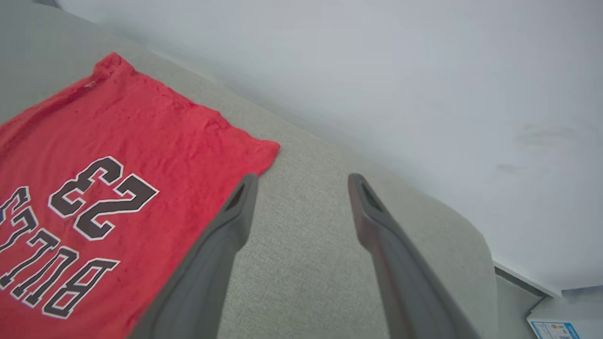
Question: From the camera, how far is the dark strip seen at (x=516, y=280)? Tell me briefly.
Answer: The camera sees the dark strip seen at (x=516, y=280) at a depth of 0.723 metres.

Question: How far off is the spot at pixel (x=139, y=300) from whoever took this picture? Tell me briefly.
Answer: The spot at pixel (x=139, y=300) lies at roughly 0.224 metres from the camera.

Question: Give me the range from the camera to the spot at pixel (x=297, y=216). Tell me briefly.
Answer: The spot at pixel (x=297, y=216) lies at roughly 0.311 metres from the camera.

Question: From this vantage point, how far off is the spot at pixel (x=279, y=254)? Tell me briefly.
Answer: The spot at pixel (x=279, y=254) appears at a camera distance of 0.279 metres.

